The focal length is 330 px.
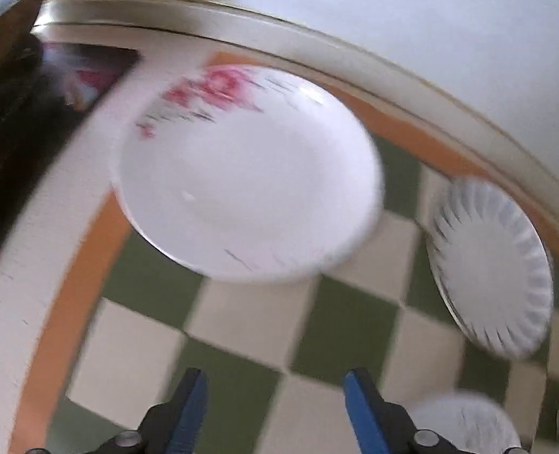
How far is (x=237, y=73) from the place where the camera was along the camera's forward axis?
30.5cm

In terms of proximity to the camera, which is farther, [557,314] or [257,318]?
[557,314]

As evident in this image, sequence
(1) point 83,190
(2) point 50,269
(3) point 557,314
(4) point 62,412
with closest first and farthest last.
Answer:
(4) point 62,412, (2) point 50,269, (1) point 83,190, (3) point 557,314

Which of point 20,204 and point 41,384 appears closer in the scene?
point 41,384

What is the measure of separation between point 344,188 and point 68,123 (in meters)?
0.28

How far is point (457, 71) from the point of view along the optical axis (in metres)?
0.31

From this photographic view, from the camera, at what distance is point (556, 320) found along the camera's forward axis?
298 millimetres

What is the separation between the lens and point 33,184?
24.4 centimetres

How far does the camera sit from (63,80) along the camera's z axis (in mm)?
297

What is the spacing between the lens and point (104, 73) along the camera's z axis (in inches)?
12.17

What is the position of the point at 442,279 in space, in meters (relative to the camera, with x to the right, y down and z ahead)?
(0.150, 0.043, 0.278)

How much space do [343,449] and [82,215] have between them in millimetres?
281

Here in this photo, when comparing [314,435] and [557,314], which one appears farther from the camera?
[557,314]

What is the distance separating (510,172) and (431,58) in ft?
0.61

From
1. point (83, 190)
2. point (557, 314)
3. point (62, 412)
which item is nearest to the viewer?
point (62, 412)

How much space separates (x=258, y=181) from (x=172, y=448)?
0.23 m

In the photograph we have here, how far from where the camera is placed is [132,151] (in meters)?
0.26

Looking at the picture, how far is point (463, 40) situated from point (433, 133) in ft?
0.41

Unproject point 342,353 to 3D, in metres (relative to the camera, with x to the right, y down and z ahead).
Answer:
(0.048, 0.095, 0.237)

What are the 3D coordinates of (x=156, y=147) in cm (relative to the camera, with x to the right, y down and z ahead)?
(-10.6, -7.3, 27.3)

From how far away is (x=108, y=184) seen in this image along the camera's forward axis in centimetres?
25.8

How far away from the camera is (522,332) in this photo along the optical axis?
25.9 centimetres

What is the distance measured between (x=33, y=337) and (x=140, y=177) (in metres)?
0.15
